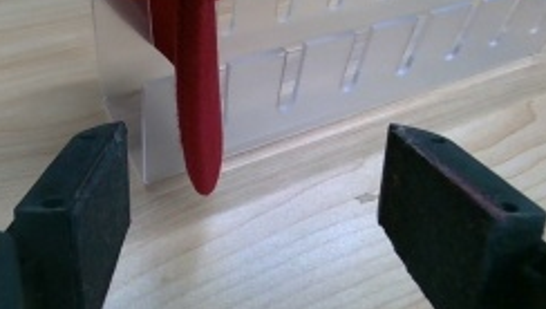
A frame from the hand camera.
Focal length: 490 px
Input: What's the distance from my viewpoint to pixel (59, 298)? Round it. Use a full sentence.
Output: In camera coordinates, pixel (59, 298) has a depth of 3 inches.
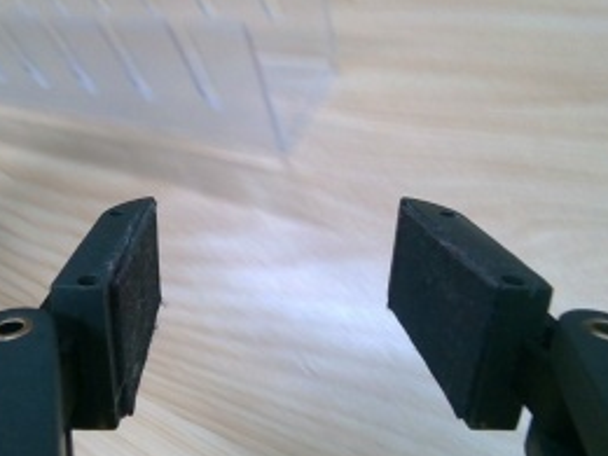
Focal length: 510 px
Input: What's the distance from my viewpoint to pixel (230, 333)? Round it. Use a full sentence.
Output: In camera coordinates, pixel (230, 333) has a depth of 7 inches.
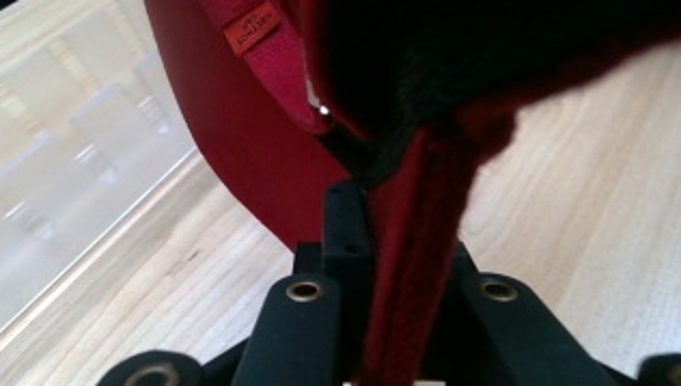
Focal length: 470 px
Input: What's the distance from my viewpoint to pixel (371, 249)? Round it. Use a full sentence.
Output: In camera coordinates, pixel (371, 249) has a depth of 3 inches.
